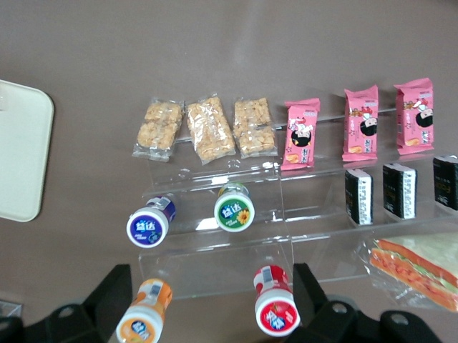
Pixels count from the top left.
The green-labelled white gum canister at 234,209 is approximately 53 mm in width.
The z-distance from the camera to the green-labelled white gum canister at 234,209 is 377 mm.
